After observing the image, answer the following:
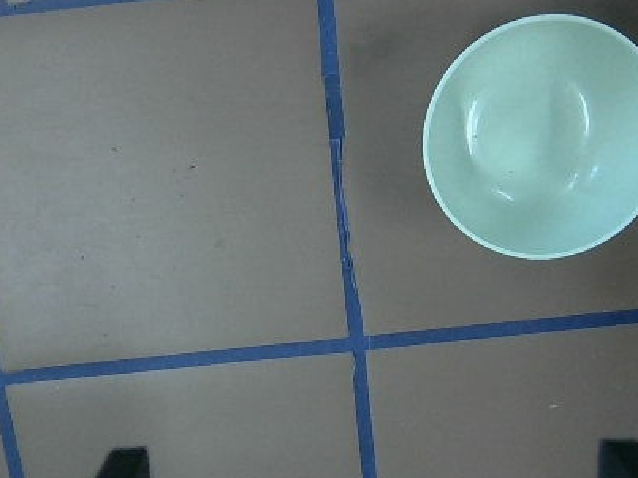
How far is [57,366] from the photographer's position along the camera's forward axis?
1.652ft

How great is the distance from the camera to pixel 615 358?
0.499 metres

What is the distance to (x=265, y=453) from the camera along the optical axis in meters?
0.521

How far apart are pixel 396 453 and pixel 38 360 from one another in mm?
252

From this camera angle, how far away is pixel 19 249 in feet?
1.576

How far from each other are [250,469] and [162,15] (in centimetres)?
31.2

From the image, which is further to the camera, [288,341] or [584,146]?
[288,341]

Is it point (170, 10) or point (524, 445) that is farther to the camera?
point (524, 445)

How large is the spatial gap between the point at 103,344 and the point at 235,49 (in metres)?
0.215

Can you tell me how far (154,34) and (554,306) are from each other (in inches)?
12.22

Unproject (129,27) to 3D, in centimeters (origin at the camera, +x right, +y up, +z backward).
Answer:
(-11.6, 12.9, -44.2)

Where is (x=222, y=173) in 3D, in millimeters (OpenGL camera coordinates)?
(-61, 42, -466)

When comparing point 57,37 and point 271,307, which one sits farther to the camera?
point 271,307

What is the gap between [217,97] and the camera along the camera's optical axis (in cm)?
45.3

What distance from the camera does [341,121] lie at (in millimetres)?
457

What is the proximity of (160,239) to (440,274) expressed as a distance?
184 mm

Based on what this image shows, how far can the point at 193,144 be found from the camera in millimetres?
461

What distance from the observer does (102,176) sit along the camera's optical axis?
467mm

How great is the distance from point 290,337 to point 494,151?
0.593 feet

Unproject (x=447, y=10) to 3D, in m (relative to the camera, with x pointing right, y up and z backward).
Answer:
(0.078, 0.138, -0.439)

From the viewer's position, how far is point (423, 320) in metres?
0.493
